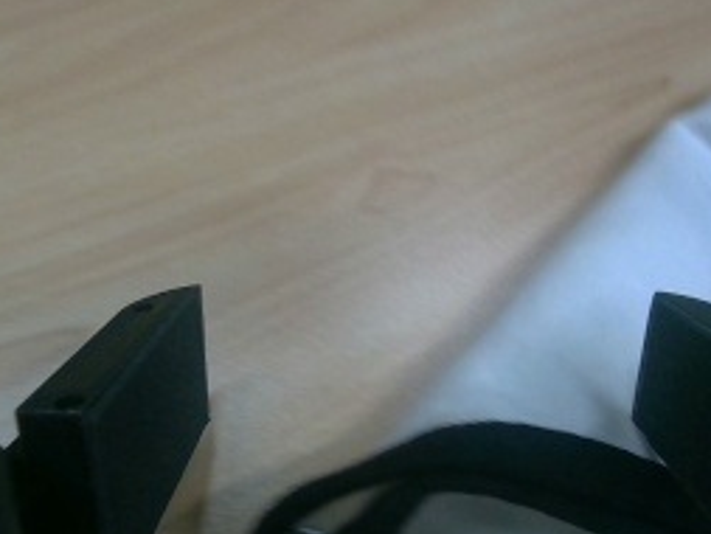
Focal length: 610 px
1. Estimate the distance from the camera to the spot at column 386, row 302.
0.128 meters
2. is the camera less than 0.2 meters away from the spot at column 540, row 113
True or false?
True
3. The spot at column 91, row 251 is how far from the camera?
0.124 meters
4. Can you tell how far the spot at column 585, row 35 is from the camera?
0.191 meters
